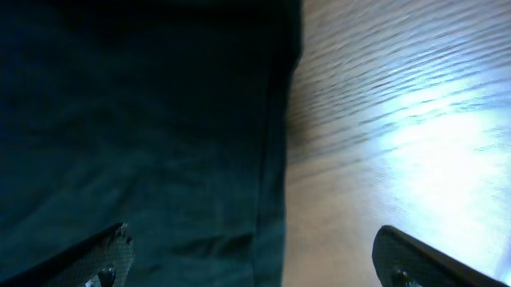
Q: Estimate the distance between the fingertips and the navy garment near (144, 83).
1) 11.8cm
2) 7.7cm
3) 18.0cm
4) 27.6cm
A: 2
